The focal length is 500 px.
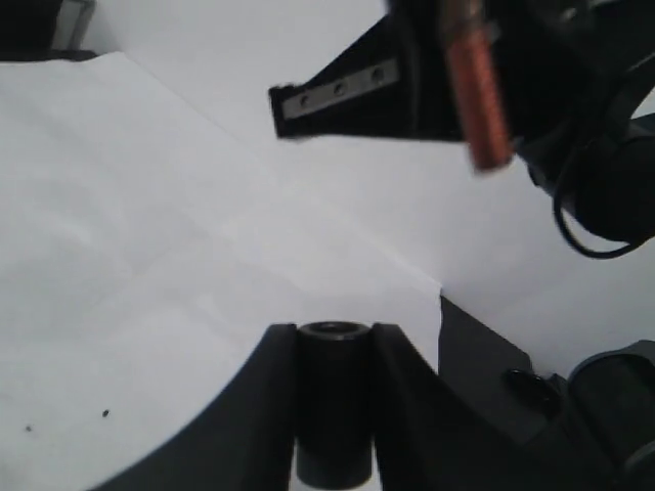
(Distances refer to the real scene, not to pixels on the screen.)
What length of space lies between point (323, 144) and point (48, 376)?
48.0cm

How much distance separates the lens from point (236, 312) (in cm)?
42.3

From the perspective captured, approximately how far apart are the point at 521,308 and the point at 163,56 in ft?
2.012

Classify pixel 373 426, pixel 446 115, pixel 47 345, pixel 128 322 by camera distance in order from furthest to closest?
pixel 128 322 → pixel 47 345 → pixel 446 115 → pixel 373 426

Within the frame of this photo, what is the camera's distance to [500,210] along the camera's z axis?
2.135 feet

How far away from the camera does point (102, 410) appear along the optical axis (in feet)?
0.959

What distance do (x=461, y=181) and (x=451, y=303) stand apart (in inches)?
6.54

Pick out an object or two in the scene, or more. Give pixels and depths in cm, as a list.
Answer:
- black sleeve [333,400]: 10.4 cm

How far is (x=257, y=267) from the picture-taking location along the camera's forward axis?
49.2cm

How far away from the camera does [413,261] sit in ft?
2.338

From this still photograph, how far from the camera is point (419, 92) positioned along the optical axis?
0.569 feet

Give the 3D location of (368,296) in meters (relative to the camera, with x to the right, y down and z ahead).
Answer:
(0.046, 0.082, 0.569)

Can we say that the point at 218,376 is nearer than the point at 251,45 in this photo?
Yes

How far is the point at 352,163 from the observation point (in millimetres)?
695

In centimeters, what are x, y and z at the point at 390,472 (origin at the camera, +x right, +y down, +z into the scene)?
(1.1, 4.4, 9.1)

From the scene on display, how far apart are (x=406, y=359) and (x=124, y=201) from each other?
0.416 meters

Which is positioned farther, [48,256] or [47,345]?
[48,256]

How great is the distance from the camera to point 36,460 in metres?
0.253
